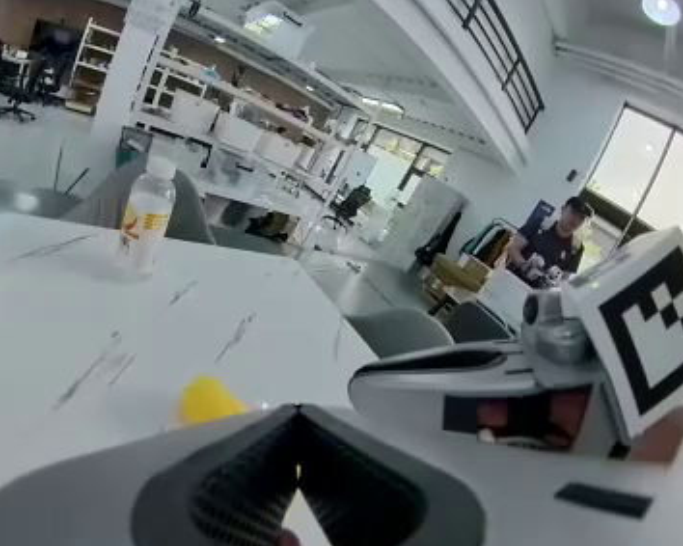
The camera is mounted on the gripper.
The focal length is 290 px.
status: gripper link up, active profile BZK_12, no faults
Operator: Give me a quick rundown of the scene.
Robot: Wrist or gripper view over a white marble-look table with a clear capped bottle and a yellow object near the jaws. A second gripper-like device with a black and white marker is on the right, near a person in a cap. Behind that is a bright workshop-type room with shelves of bins, chairs and large windows.
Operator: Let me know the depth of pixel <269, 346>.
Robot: about 0.46 m
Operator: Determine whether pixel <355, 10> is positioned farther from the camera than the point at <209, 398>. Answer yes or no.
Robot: yes
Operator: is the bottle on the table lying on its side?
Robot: No, the bottle is standing upright.
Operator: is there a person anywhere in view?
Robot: Yes, someone in a dark cap and dark top is over on the right side.
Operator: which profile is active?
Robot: The active profile is BZK_12.
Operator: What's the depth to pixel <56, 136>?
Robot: about 2.64 m
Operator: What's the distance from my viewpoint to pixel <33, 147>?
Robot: about 2.10 m
